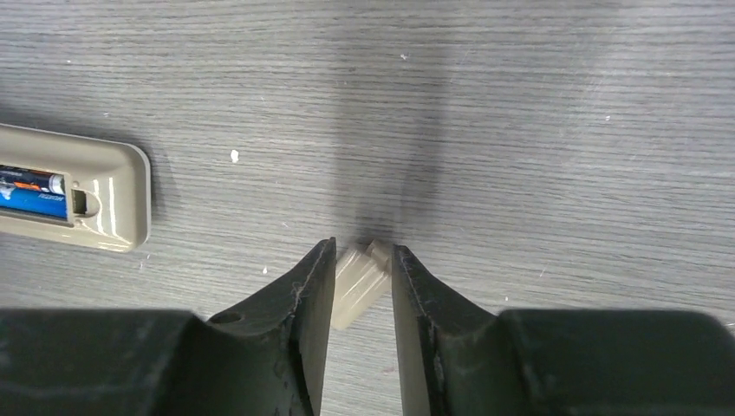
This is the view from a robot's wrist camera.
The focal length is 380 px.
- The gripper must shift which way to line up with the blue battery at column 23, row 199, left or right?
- left
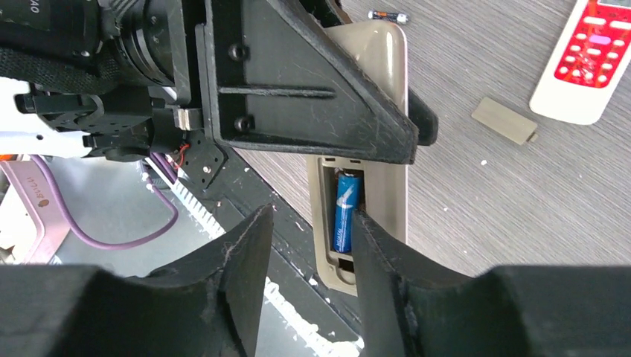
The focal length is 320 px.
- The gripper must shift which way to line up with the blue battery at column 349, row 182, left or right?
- right
